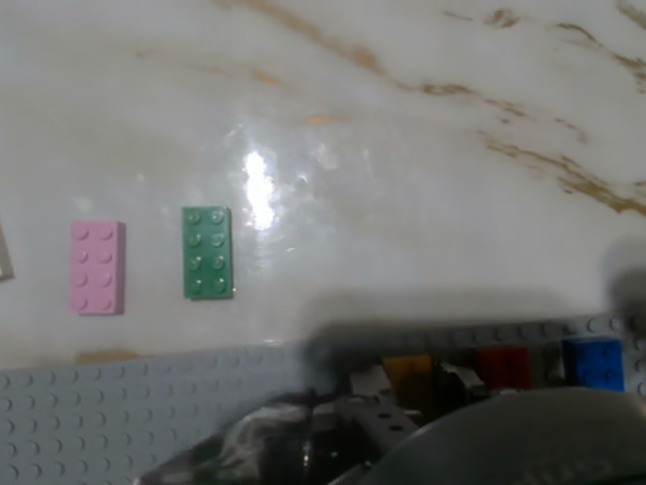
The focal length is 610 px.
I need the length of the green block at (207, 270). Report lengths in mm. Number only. 32
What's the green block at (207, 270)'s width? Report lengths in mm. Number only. 16
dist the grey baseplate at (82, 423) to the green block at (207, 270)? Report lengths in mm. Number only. 70
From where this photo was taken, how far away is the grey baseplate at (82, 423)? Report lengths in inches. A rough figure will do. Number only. 8
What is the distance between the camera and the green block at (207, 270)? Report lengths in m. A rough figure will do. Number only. 0.21
